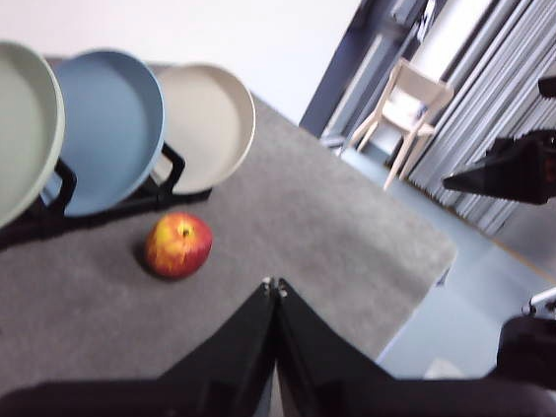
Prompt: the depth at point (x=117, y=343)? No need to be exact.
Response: It's about 0.43m away.

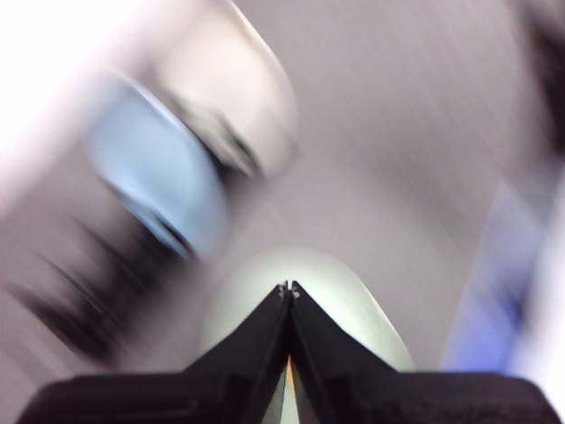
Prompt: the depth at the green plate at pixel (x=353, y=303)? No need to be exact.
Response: It's about 0.49m away.

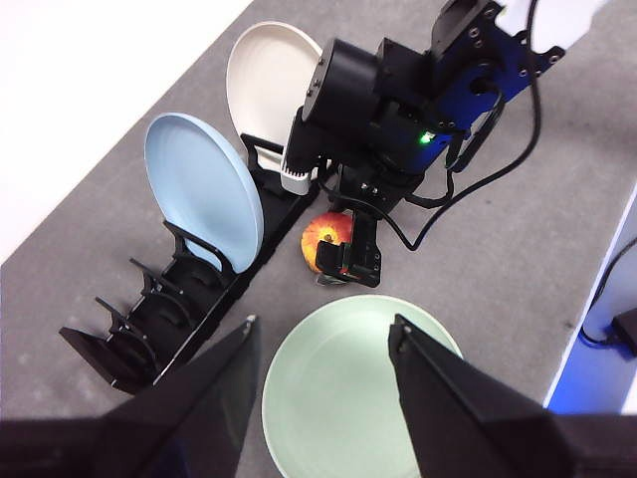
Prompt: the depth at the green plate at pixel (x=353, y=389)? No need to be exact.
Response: It's about 0.46m away.

